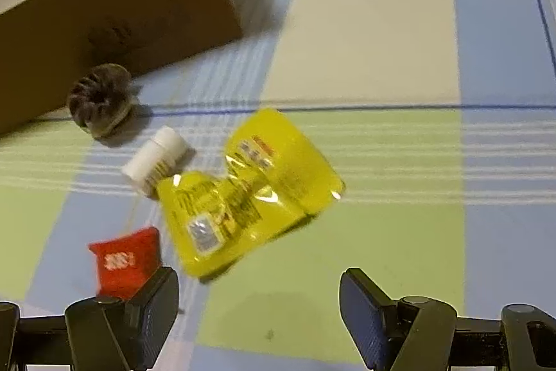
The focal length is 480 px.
Would rotating the camera to the right push the brown box at (54, 27) further from the centre of view?
=> Yes.
Suppose you tipped the photo onto its side so its top edge faced right. Which of the dark fuzzy scrunchie or the small white bottle at (157, 159) would sit nearer the right edge?
=> The dark fuzzy scrunchie.
Looking from the bottom of the picture upward, is the red packet at (126, 258) seen later than the dark fuzzy scrunchie?
=> No.
Mirror the photo across its vertical centre line. From the yellow pouch, which way is the dark fuzzy scrunchie now, left or right?
=> Right.
Is the claim 'the dark fuzzy scrunchie is not on the left side of the photo' correct?
=> No.
